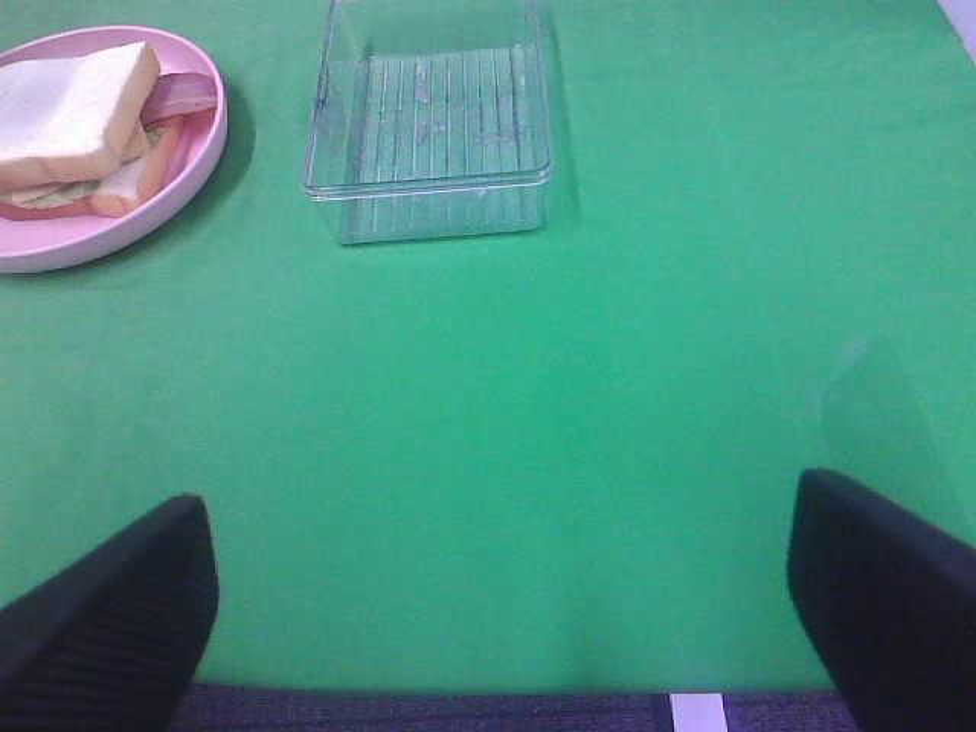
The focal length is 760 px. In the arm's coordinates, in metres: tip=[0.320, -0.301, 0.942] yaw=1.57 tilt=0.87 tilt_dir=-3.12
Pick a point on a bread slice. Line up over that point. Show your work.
Bread slice: pixel (69, 110)
Where the gripper would land: (492, 673)
Gap right in the image ≈ -0.243 m
Gap up in the image ≈ 0.307 m
Image right, in the arm's axes = (cos(yaw), sin(yaw)) = (cos(1.57), sin(1.57)) = (0.001, 1.000)
Image up, in the arm's axes = (-sin(yaw), cos(yaw)) = (-1.000, 0.001)
Move = gap right × image right + gap up × image up = -0.243 × (0.001, 1.000) + 0.307 × (-1.000, 0.001) = (-0.307, -0.243) m
Goal = tip + move = (0.320, -0.301) + (-0.307, -0.243) = (0.013, -0.544) m
Length of the move = √((-0.307)² + (-0.243)²) = 0.392 m
Lined up before the move (within 0.02 m)? 0.392 ≥ 0.02, so no
